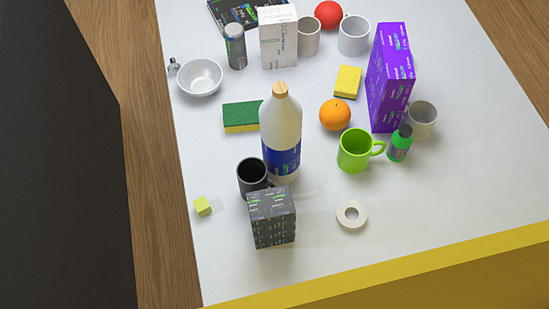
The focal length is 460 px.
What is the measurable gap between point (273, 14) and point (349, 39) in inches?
8.87

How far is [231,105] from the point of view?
116.0cm

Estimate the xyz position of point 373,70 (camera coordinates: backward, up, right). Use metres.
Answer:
(-1.111, 0.205, 0.241)

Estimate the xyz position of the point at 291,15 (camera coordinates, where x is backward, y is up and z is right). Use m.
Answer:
(-1.129, 0.344, 0.042)

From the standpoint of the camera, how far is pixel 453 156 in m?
1.113

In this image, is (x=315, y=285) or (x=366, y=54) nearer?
(x=315, y=285)

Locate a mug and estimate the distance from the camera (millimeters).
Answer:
(357, 146), 1121 millimeters

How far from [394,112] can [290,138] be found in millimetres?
301

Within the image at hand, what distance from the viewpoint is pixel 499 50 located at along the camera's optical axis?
85.08 inches

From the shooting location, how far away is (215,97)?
4.003 ft

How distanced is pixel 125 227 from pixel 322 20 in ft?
3.354

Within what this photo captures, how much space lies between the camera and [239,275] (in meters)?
0.980

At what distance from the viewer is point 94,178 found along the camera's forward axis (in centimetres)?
143.7

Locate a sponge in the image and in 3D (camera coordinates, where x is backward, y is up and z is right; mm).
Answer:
[241, 116], at (-1142, 94, -82)

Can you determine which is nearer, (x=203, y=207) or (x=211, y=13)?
(x=203, y=207)

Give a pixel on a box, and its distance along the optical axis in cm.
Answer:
(272, 216), 86.9 cm

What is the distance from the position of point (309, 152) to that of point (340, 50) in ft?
1.109

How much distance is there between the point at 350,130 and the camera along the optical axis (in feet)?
3.475

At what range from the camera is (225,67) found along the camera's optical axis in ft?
4.168

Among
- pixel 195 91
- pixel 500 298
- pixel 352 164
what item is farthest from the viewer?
pixel 195 91
